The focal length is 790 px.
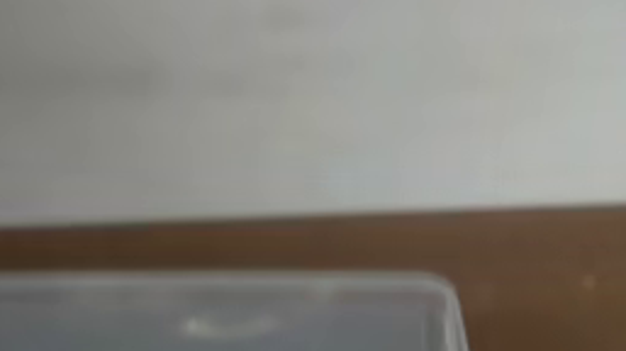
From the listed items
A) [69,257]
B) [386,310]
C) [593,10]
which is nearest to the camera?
[386,310]

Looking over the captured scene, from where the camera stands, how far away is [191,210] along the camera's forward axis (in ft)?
2.346

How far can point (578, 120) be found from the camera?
2.164ft

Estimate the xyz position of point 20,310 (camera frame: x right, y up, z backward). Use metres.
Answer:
(-0.155, -0.075, -0.456)

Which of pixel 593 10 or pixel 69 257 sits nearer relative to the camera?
pixel 593 10

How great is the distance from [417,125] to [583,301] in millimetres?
205

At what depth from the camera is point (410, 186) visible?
0.694 m

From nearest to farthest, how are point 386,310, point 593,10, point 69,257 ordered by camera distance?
point 386,310 < point 593,10 < point 69,257

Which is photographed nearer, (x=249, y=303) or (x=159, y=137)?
(x=249, y=303)

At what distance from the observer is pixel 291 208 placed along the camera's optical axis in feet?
2.327

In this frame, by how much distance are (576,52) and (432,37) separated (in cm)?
11.9

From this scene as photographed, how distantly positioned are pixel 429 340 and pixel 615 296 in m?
0.213

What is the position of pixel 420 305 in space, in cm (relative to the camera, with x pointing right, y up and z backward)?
(5.7, -6.9, -41.8)

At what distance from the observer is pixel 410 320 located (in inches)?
16.72

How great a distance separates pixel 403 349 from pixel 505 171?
0.290 metres

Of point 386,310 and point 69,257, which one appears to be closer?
point 386,310

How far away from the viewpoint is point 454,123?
2.187 feet

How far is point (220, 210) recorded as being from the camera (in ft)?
2.341

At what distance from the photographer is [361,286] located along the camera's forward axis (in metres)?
0.421

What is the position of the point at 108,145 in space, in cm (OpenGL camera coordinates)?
(-16.0, 2.2, -68.8)

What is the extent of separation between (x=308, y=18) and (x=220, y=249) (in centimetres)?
19.6

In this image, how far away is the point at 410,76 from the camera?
650mm
